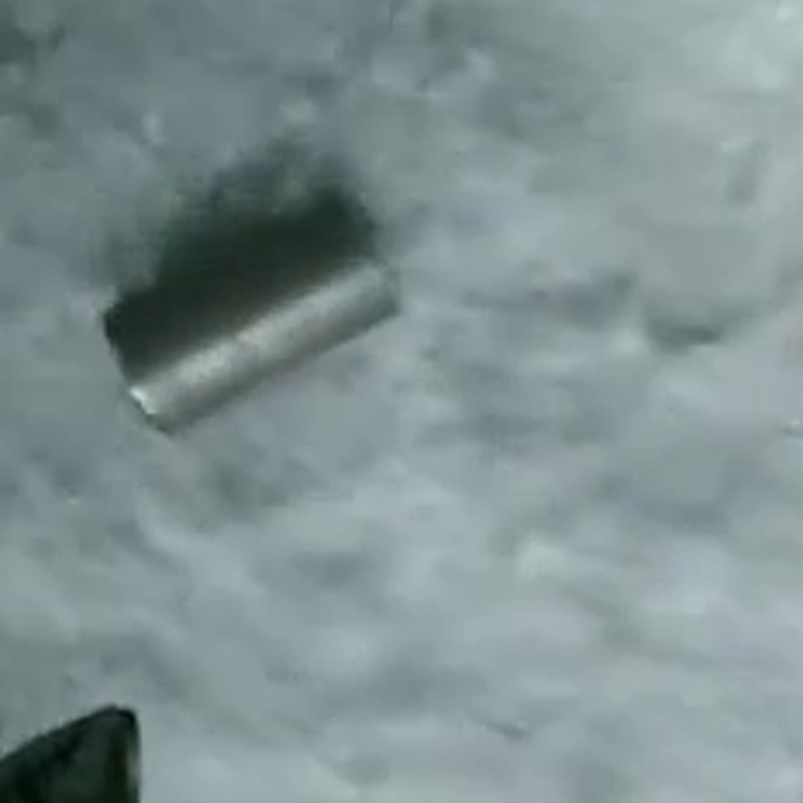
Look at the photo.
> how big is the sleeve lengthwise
~3.9 cm
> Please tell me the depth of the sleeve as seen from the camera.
~19.0 cm
